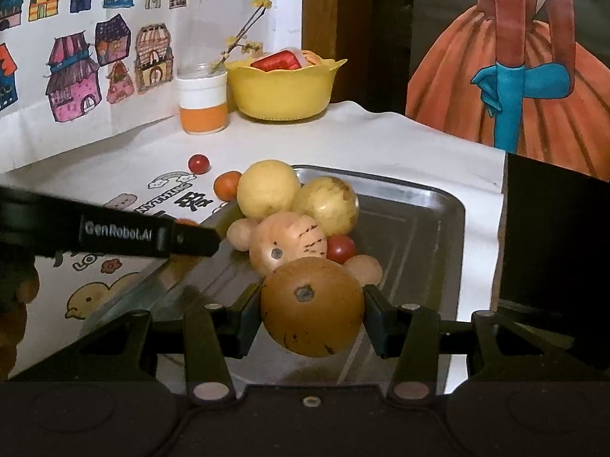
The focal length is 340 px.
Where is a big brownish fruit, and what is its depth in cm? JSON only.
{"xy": [312, 300], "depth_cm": 12.1}
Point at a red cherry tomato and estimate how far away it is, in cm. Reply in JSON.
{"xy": [342, 247], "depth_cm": 23.5}
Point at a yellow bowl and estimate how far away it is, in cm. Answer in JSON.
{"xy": [281, 94], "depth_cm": 50.1}
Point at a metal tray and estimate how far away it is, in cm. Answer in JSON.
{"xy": [411, 226], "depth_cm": 29.3}
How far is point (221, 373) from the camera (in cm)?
6.1
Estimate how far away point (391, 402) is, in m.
0.052
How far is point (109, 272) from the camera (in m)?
0.231
